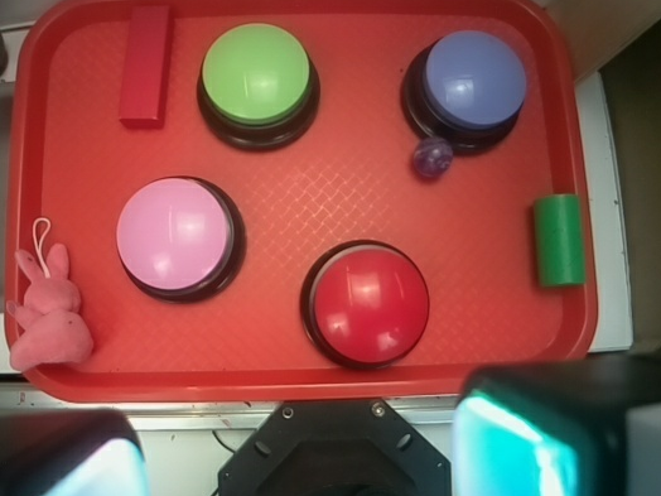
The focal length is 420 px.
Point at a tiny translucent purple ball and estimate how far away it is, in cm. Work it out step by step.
Location: (430, 159)
Edges: (415, 173), (447, 142)
Apparent size = sqrt((447 - 415)^2 + (173 - 142)^2) = 45 px
Physical size: about 2.9 cm
Depth = focal length * physical size / apparent size = 420 * 2.9 / 45 = 27.1 cm
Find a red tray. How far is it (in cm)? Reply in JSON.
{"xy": [299, 374], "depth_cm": 29.1}
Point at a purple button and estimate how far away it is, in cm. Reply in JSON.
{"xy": [471, 82], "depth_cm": 27.2}
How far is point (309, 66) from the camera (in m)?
0.285
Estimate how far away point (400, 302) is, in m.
0.266
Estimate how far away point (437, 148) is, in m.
0.281
